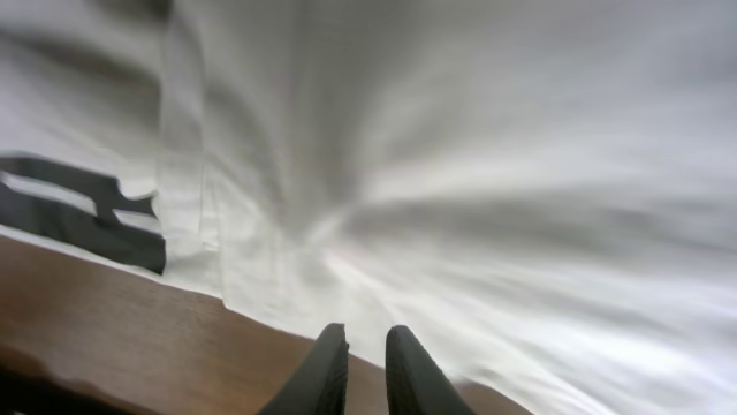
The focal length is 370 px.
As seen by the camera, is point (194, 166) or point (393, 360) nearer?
point (393, 360)

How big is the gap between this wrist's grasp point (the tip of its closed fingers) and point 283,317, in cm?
8.0

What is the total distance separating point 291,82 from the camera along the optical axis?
10.4 centimetres

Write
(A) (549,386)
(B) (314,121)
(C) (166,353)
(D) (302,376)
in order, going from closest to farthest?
(D) (302,376)
(B) (314,121)
(A) (549,386)
(C) (166,353)

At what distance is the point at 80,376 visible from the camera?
25.4cm

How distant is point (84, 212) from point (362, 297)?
12.6 centimetres

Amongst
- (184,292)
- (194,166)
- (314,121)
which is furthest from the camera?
(184,292)

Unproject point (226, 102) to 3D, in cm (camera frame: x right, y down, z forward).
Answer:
(-4.2, -3.2, 11.3)

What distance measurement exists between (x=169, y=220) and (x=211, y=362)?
101 mm

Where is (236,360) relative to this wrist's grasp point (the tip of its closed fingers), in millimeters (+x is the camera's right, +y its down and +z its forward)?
(-70, 49, 108)

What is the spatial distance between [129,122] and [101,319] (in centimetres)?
14.1

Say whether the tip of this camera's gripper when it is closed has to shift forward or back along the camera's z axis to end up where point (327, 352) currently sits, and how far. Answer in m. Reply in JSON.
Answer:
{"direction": "back", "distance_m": 0.020}

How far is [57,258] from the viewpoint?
189 mm

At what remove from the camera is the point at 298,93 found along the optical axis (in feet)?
0.347

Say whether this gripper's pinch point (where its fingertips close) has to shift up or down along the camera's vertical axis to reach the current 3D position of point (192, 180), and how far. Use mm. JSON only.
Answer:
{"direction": "up", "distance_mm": 44}

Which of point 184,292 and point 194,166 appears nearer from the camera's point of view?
point 194,166

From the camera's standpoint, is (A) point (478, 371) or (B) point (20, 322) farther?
(B) point (20, 322)

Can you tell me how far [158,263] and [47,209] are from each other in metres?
0.053

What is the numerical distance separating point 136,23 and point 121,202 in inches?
3.04

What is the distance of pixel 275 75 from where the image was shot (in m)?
0.104

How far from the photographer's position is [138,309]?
0.647 feet

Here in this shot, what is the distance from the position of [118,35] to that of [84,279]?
0.143m

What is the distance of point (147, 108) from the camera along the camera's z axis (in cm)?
12.4

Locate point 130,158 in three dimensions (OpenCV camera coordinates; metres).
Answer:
(-0.088, -0.018, 0.139)

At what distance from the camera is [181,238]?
0.512 feet

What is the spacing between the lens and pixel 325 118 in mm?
109

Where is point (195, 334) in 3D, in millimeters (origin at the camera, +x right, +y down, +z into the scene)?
(-91, 69, 199)
